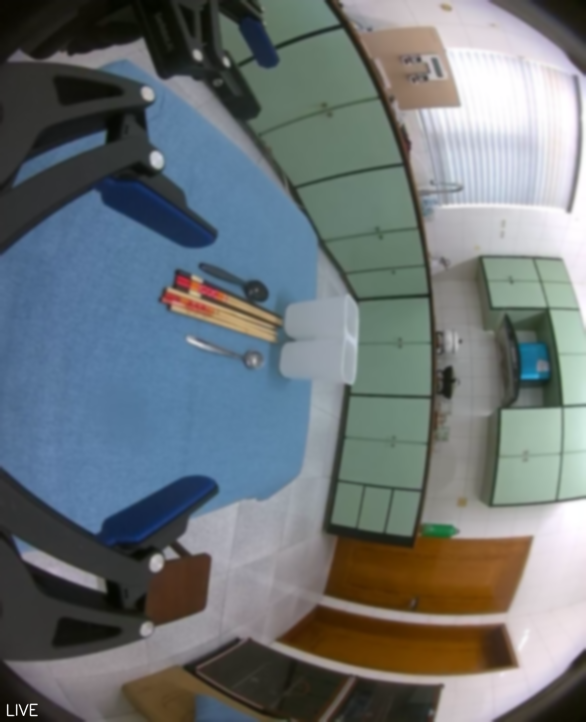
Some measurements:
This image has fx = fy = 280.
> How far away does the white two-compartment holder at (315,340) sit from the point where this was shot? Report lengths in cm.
The range from the camera to the white two-compartment holder at (315,340) is 47.6 cm.
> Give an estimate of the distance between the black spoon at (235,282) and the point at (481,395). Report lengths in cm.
The direct distance between the black spoon at (235,282) and the point at (481,395) works out to 260.3 cm.
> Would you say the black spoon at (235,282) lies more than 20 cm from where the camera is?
Yep.
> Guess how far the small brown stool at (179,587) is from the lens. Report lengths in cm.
The estimated depth of the small brown stool at (179,587) from the camera is 52.3 cm.
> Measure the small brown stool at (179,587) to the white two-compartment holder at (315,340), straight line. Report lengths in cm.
The actual distance between the small brown stool at (179,587) and the white two-compartment holder at (315,340) is close to 74.2 cm.
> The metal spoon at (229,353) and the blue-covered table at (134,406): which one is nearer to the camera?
The nearer to the camera, of the metal spoon at (229,353) and the blue-covered table at (134,406), is the blue-covered table.
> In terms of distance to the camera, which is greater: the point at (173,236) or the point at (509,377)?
Of the point at (173,236) and the point at (509,377), the camera is farther from the point at (509,377).
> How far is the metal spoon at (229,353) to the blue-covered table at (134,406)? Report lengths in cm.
A straight line from the metal spoon at (229,353) to the blue-covered table at (134,406) would be 15.7 cm long.
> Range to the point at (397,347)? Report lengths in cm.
The point at (397,347) sits 221.3 cm from the camera.
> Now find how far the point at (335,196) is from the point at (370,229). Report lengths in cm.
Measured point to point, the point at (370,229) and the point at (335,196) are 34.0 cm apart.
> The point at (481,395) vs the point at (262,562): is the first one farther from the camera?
Yep.
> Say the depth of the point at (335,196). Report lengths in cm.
From the viewpoint of this photo, the point at (335,196) is 144.8 cm away.
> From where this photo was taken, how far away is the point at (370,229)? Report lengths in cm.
The range from the camera to the point at (370,229) is 162.7 cm.
